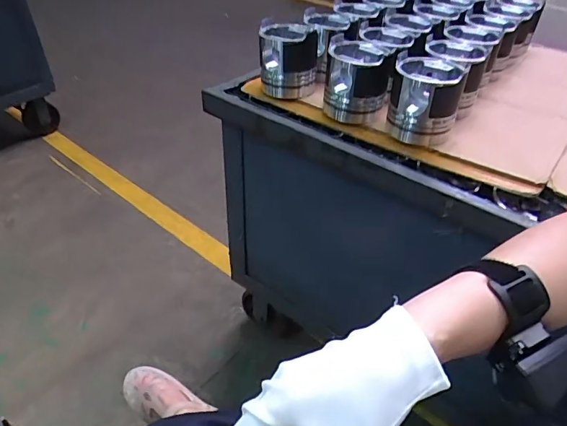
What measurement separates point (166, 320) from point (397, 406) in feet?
3.36

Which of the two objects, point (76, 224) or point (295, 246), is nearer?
point (295, 246)

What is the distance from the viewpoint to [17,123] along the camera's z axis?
185.4cm

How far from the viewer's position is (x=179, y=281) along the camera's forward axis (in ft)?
4.21

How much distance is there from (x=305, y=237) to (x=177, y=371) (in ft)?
1.86

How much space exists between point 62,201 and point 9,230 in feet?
0.69

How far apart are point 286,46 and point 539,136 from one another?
1.351 ft

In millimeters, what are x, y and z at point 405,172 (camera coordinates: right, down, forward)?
(169, -55, 600)

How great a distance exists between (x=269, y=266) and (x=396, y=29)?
530mm

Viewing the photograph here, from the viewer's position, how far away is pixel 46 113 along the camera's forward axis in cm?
182.5

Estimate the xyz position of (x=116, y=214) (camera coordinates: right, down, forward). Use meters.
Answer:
(-0.587, 0.006, 1.527)

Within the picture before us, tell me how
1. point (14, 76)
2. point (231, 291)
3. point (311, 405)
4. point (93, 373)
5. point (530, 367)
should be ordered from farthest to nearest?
point (14, 76) → point (231, 291) → point (93, 373) → point (530, 367) → point (311, 405)

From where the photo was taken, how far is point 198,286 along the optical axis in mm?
1265

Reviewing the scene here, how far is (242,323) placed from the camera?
123.3 cm

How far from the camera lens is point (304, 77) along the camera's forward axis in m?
0.72

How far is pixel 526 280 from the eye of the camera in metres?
0.29

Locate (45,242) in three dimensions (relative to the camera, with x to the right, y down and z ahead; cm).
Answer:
(-81.0, 10.0, 148.0)

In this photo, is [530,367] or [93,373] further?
[93,373]

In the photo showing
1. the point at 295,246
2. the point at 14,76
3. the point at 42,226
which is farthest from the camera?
the point at 14,76

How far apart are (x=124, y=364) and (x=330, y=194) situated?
722 mm

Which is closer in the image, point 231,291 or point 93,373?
point 93,373

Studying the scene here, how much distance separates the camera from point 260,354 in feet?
3.64

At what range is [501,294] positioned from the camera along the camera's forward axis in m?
0.29
